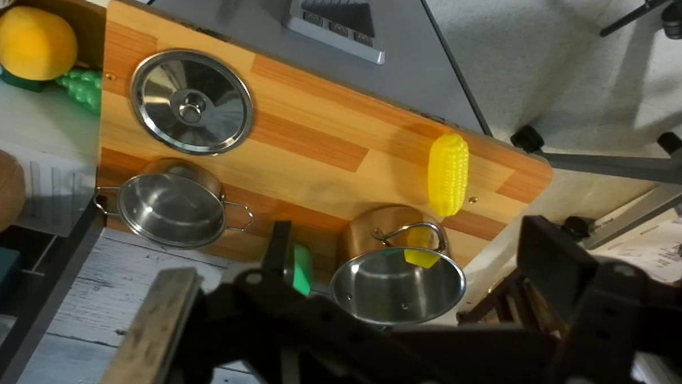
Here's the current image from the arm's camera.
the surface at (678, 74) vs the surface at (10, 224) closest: the surface at (10, 224)
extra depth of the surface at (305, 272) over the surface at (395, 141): 2.5 in
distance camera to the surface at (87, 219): 15.5 in
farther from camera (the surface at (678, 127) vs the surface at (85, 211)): the surface at (678, 127)
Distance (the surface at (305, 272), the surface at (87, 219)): 8.4 in
